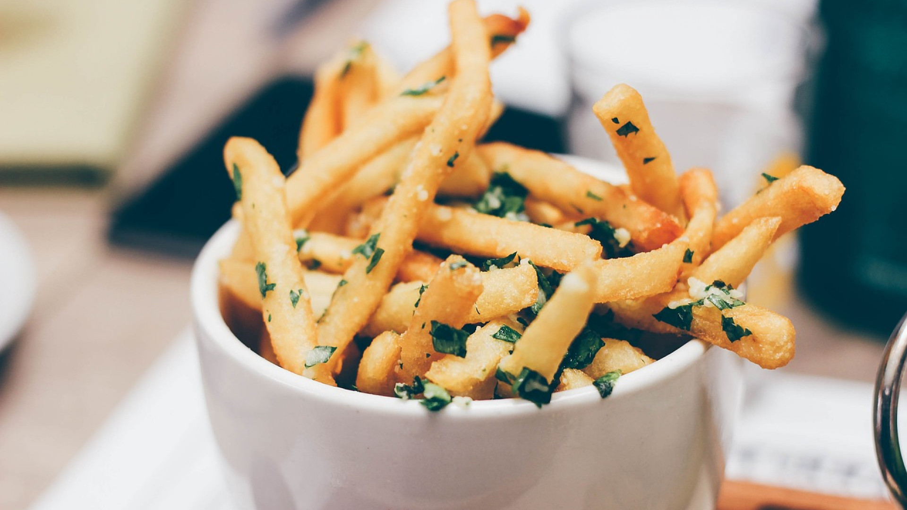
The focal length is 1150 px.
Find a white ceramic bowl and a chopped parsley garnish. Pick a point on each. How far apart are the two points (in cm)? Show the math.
White ceramic bowl: at (454, 440), depth ≈ 21.4 cm
Chopped parsley garnish: at (502, 197), depth ≈ 25.8 cm
Offset across the image ≈ 4.9 cm
Depth offset = 25.8 − 21.4 = 4.4 cm
Distance = √(offset across the image² + depth offset²) = √(4.9² + 4.4²) = 6.6 cm
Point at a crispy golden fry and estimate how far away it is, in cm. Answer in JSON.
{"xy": [275, 257], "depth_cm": 23.7}
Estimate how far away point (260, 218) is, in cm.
24.1
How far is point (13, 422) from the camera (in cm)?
34.4
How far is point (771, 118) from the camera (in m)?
0.347
